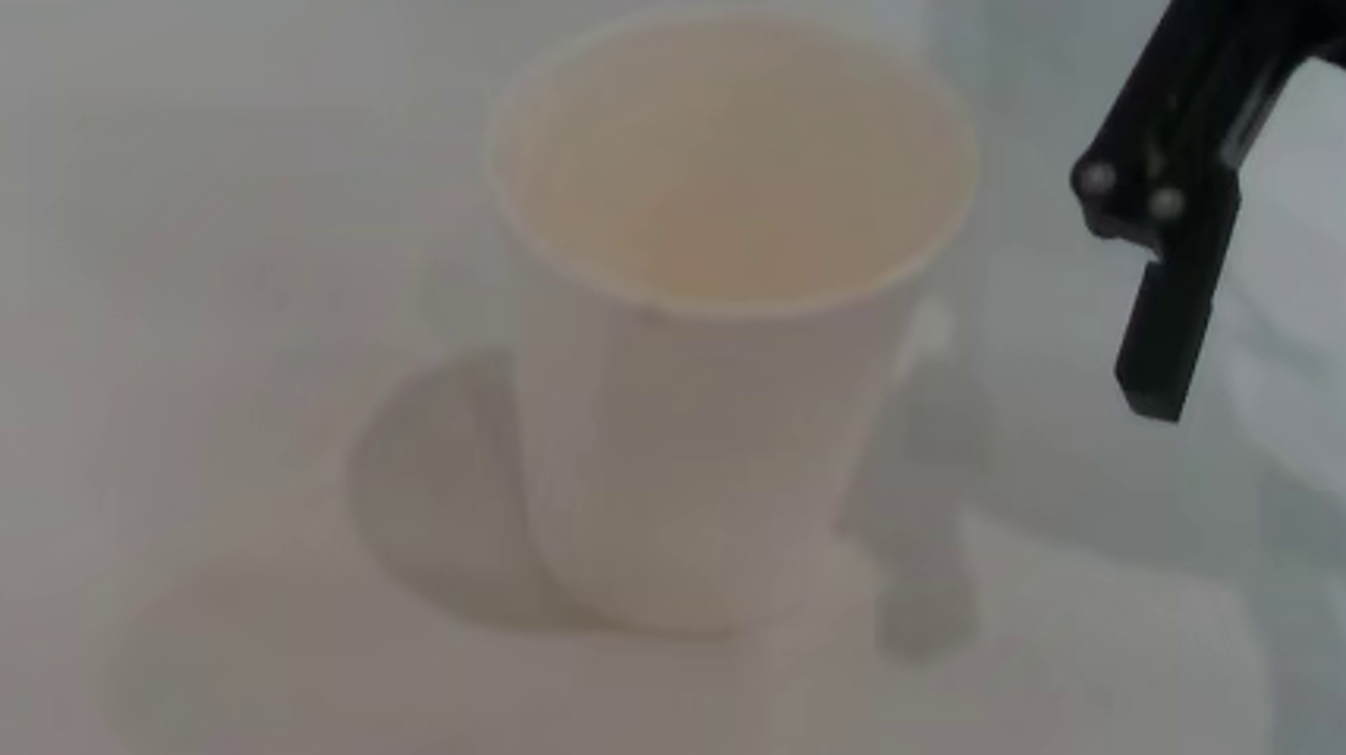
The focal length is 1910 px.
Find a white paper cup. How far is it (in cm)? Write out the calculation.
Pixel: (734, 187)
Endpoints: (554, 576), (795, 15)
Size in pixels = sqrt((795 - 554)^2 + (576 - 15)^2) = 611 px
Physical size: about 9.8 cm
Distance from the camera = focal length * physical size / size in pixels = 1910 * 9.8 / 611 = 30.6 cm
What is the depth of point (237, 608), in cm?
32.8
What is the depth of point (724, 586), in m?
0.319
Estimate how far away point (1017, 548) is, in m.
0.342
